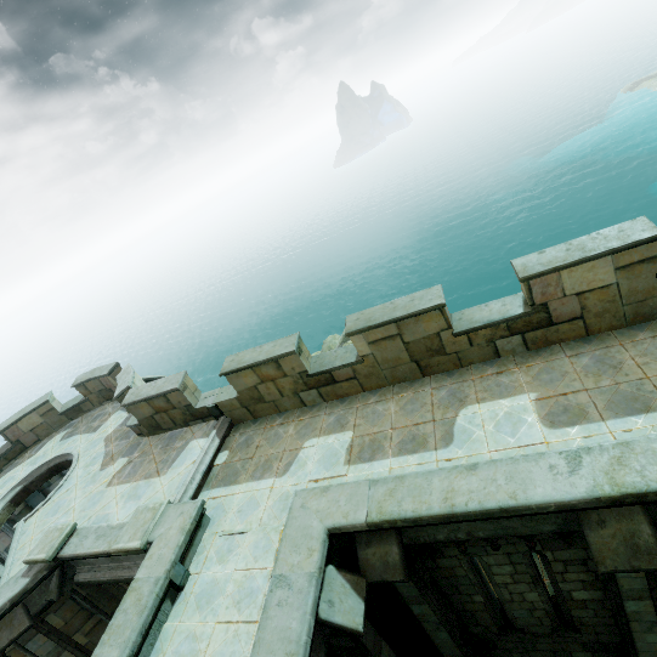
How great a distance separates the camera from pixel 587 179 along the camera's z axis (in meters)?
66.5

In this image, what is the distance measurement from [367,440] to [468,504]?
3.04 metres

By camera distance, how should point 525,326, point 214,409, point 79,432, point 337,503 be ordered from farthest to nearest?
point 79,432
point 214,409
point 525,326
point 337,503

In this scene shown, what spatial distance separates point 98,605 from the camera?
1037cm

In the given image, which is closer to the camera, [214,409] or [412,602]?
[412,602]

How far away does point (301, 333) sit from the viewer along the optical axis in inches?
2679

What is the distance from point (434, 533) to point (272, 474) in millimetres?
3996

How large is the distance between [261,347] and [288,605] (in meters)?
5.83

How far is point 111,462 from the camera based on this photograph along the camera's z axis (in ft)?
40.8

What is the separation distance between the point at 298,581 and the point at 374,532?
1.36 metres

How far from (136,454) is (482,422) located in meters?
10.1

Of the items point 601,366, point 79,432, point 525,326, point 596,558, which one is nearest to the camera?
point 596,558

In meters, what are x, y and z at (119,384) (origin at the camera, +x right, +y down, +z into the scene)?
(-7.38, 1.95, 13.66)

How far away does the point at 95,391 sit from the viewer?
1670cm

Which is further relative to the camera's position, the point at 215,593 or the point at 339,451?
the point at 339,451

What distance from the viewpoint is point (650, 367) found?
691 cm

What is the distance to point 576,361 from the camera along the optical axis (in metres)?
7.73

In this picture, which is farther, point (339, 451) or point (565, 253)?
point (339, 451)

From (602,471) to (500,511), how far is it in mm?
1414

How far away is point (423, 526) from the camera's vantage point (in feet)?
20.2

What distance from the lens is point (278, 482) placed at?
8790mm

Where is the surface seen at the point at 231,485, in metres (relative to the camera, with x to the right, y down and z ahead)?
(-2.33, 3.71, 9.44)

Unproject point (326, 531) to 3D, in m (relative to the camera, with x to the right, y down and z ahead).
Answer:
(-0.05, 3.30, 6.55)
